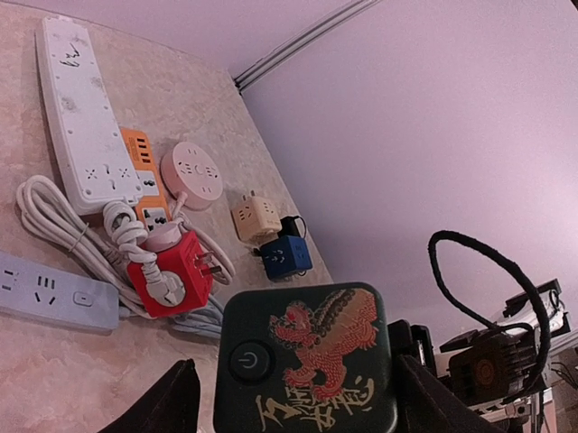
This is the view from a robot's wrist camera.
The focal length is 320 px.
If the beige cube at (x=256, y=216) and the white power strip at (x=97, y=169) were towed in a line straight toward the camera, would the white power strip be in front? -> yes
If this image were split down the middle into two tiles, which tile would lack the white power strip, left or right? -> right
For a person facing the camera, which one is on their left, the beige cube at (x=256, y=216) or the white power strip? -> the beige cube
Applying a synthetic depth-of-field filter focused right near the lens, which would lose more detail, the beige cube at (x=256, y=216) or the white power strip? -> the beige cube
